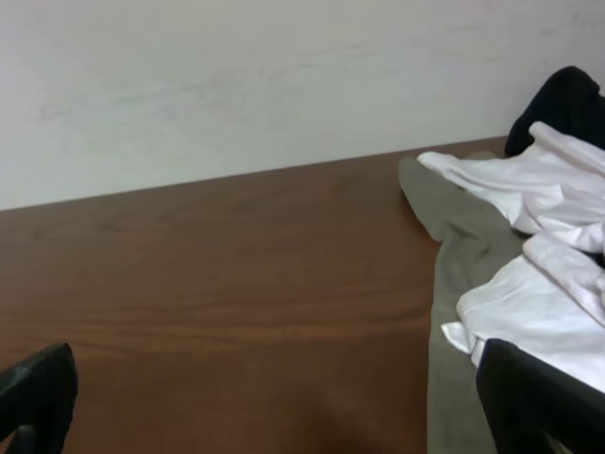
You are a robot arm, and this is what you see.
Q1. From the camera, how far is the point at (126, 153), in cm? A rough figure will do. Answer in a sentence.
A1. I'd say 60 cm.

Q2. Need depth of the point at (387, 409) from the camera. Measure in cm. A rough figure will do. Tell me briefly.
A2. 27 cm or so.

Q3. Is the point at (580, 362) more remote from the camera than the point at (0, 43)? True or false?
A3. False

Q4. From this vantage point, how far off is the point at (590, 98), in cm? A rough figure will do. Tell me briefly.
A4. 48 cm, roughly.

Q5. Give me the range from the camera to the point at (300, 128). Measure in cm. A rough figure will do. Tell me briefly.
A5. 58 cm from the camera.

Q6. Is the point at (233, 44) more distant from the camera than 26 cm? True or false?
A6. True

